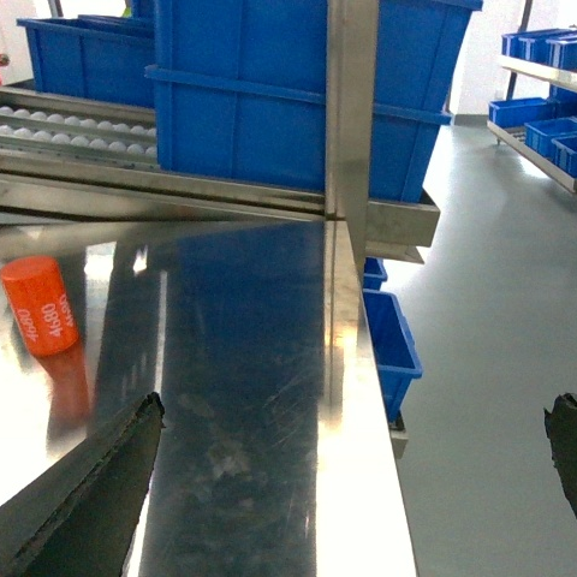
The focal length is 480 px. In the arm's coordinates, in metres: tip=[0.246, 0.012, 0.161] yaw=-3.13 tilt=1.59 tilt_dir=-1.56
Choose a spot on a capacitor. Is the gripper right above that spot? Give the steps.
Capacitor: pixel (40, 304)
Going straight down, the gripper lands: below the image
Error right in the image ≈ -0.254 m
Error up in the image ≈ 0.290 m
Image right, in the arm's axes = (cos(yaw), sin(yaw)) = (cos(-3.13), sin(-3.13)) = (-1.000, -0.012)
Image up, in the arm's axes = (-sin(yaw), cos(yaw)) = (0.012, -1.000)
Move = error right × image right + error up × image up = -0.254 × (-1.000, -0.012) + 0.290 × (0.012, -1.000) = (0.257, -0.287) m
New position = tip + move = (0.246, 0.012) + (0.257, -0.287) = (0.503, -0.275) m
Distance to move = √(0.257² + (-0.287)²) = 0.385 m
Lined up (within 0.02 m)? 0.385 ≥ 0.02, so no
